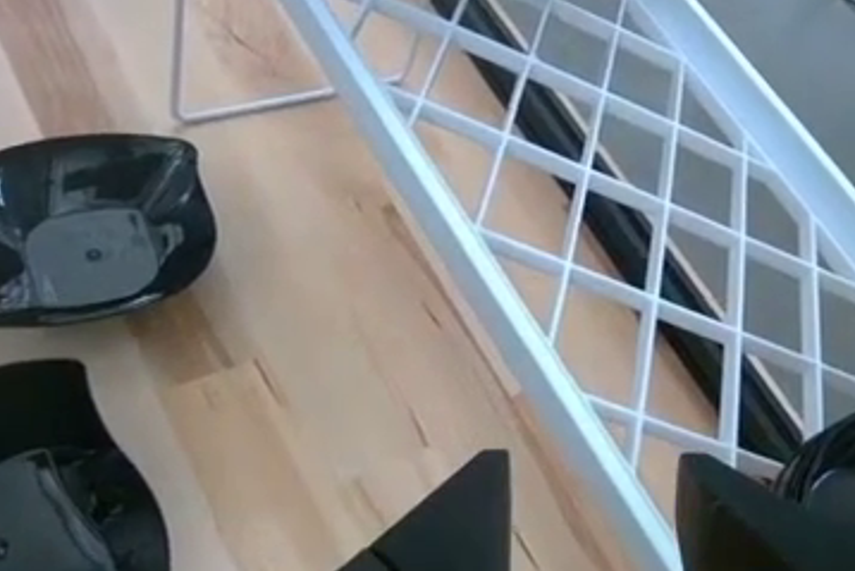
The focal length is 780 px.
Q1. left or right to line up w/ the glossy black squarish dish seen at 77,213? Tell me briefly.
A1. That's left.

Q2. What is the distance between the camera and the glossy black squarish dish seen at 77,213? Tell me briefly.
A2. Somewhere near 11.6 inches.

